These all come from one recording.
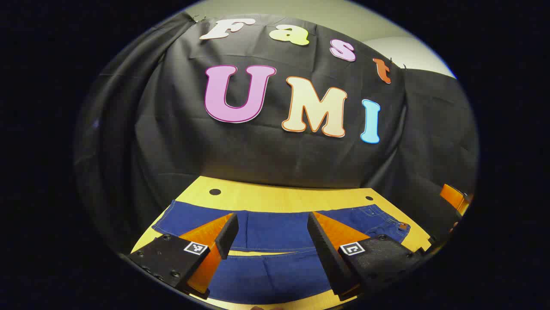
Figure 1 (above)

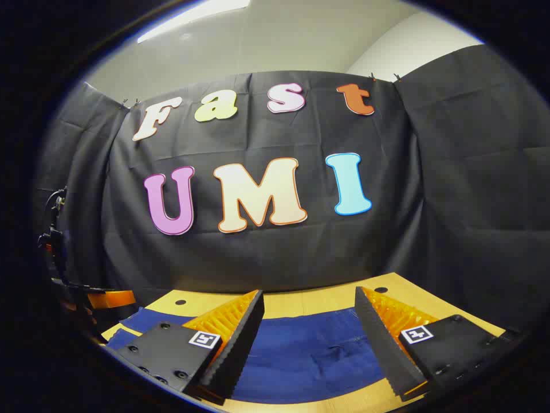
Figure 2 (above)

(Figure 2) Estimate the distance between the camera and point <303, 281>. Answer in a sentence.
Seen from the camera, point <303, 281> lies at a depth of 72.2 cm.
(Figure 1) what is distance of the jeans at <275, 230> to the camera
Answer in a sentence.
The estimated depth of the jeans at <275, 230> from the camera is 40.4 cm.
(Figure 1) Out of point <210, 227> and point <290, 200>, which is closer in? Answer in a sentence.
Of point <210, 227> and point <290, 200>, the one in front from the camera's view is point <210, 227>.
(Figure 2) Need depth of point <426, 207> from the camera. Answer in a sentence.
From the look of it, point <426, 207> is 76.3 cm from the camera.
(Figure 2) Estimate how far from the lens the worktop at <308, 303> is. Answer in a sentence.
In camera coordinates, the worktop at <308, 303> has a depth of 57.9 cm.
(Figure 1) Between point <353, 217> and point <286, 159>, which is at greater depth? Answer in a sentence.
Depth comparison of point <353, 217> and point <286, 159>: the farther is point <286, 159>.
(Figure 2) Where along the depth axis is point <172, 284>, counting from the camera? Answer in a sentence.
Measured from the camera, point <172, 284> is 72.1 cm away.
